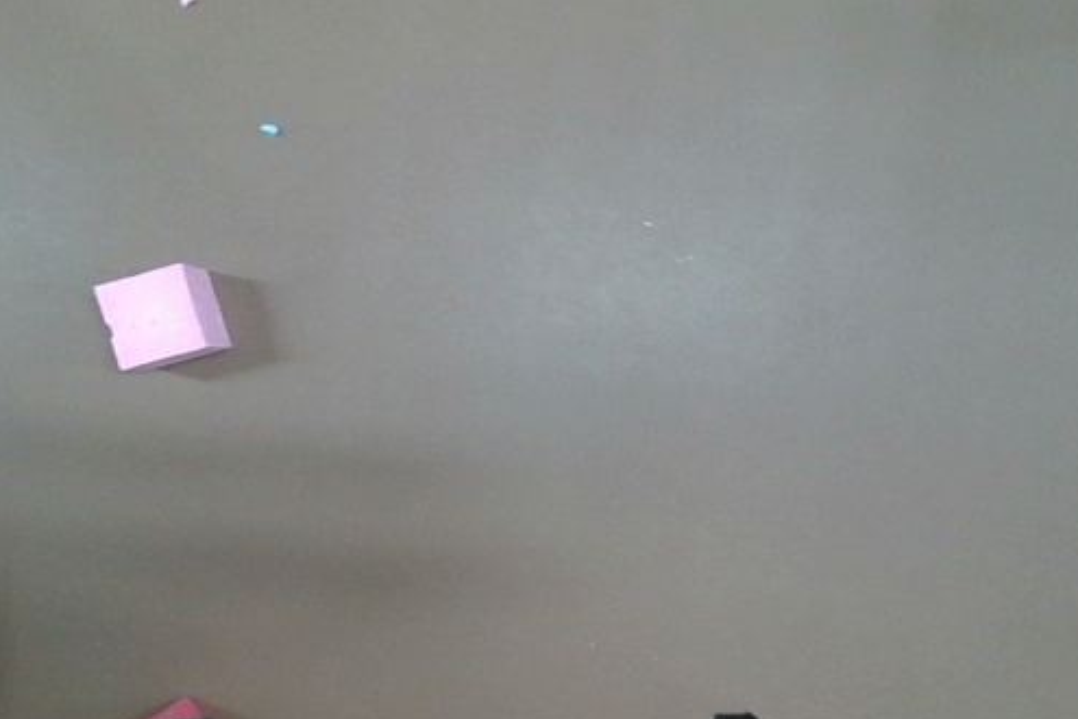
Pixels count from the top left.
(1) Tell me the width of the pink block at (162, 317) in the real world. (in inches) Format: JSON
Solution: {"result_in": 2.8}
